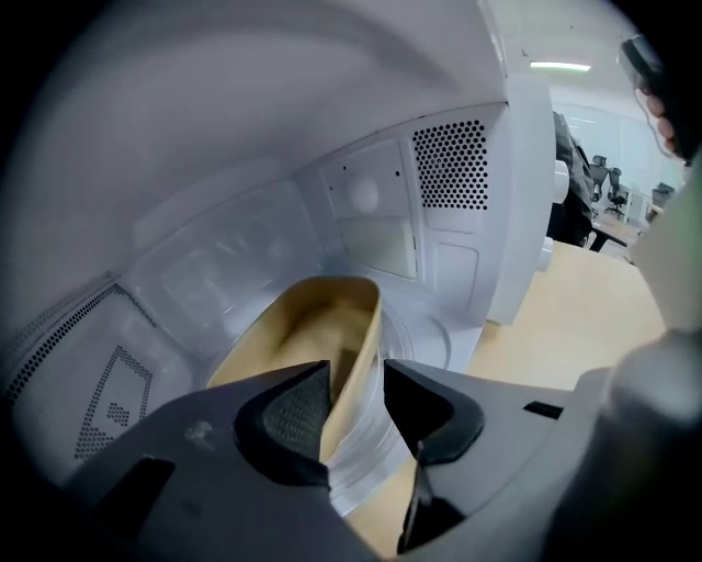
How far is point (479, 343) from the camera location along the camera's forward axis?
0.169 metres

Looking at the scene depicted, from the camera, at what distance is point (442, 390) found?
5.3cm

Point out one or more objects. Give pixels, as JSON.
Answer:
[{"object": "microwave", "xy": [218, 198]}]
